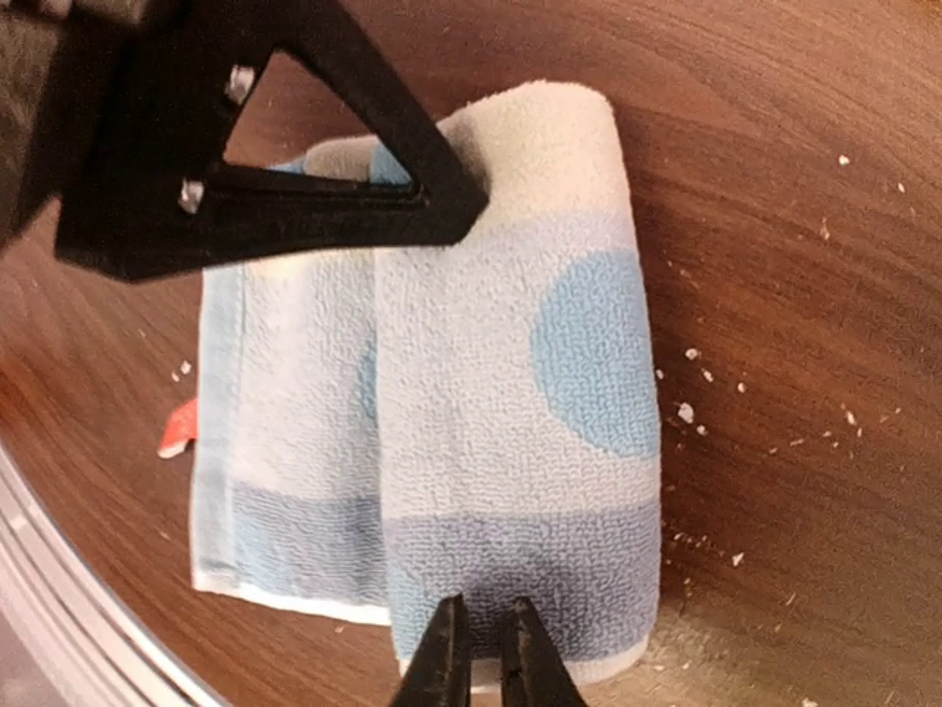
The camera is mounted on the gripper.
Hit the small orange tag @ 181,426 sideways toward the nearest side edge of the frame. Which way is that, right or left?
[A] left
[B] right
A
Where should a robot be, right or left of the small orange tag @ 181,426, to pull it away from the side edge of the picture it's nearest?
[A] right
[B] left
A
